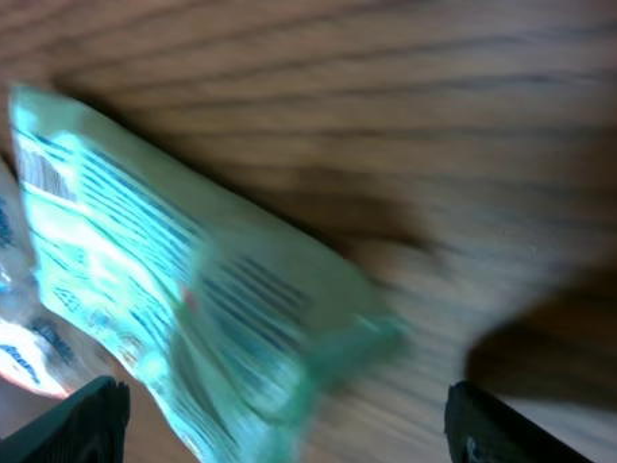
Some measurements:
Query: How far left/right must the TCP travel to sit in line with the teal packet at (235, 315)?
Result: 1.2 cm left
